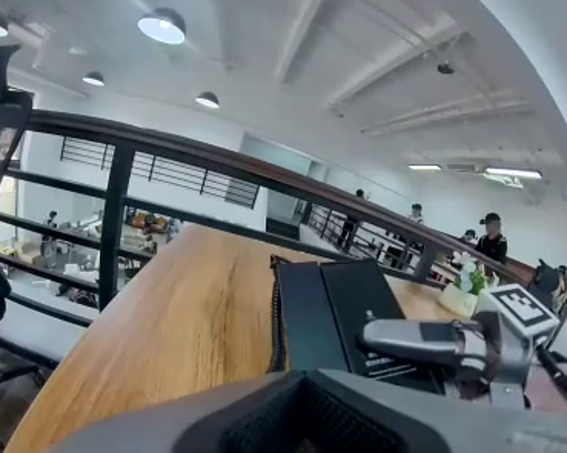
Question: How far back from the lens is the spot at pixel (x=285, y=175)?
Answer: Approximately 79 cm.

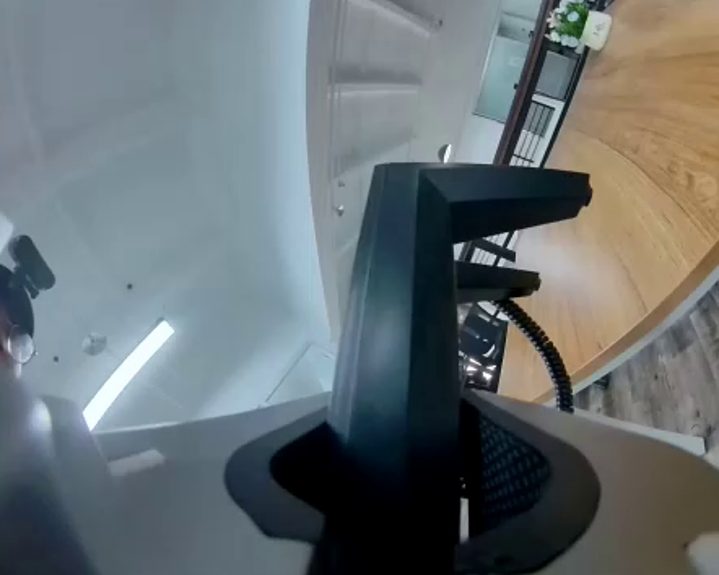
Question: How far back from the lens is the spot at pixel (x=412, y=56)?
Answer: Approximately 409 cm.

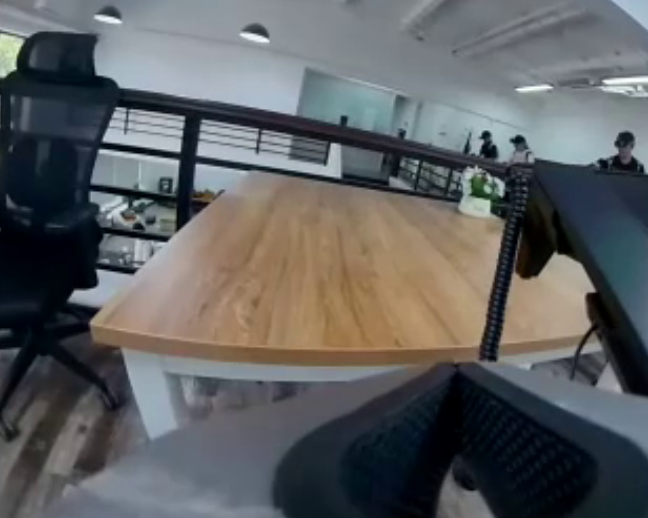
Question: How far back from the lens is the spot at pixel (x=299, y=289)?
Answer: Approximately 51 cm.

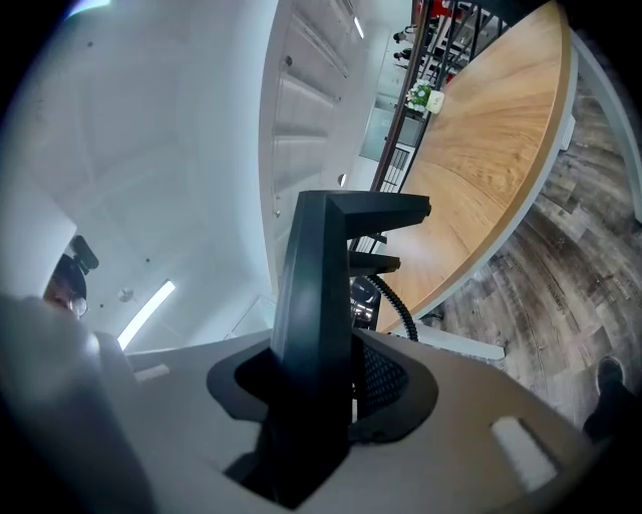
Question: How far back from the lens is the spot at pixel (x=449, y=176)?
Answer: Approximately 35 cm.

